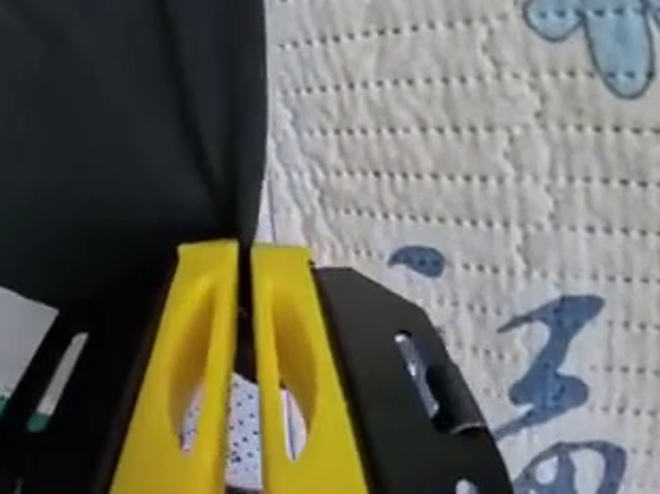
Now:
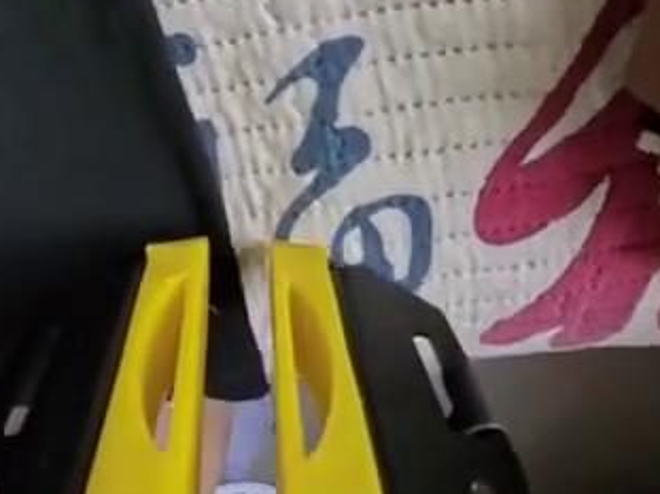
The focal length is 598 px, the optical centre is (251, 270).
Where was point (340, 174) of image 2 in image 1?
[553, 414]
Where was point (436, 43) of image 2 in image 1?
out of view
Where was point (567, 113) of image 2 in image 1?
out of view
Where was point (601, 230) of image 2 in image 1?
out of view
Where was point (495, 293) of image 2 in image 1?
out of view
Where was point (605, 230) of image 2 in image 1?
out of view
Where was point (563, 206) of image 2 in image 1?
out of view
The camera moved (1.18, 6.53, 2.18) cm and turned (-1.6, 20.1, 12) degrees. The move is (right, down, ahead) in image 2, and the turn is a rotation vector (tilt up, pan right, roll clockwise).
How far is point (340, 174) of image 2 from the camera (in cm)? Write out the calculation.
Same point in image 1: (553, 414)
Lens distortion: too large to triangulate
Depth by eye ~ 21.7 cm
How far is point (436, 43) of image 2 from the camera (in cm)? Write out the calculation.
Same point in image 1: out of view, so can't triangulate
Depth by eye ~ 18.7 cm
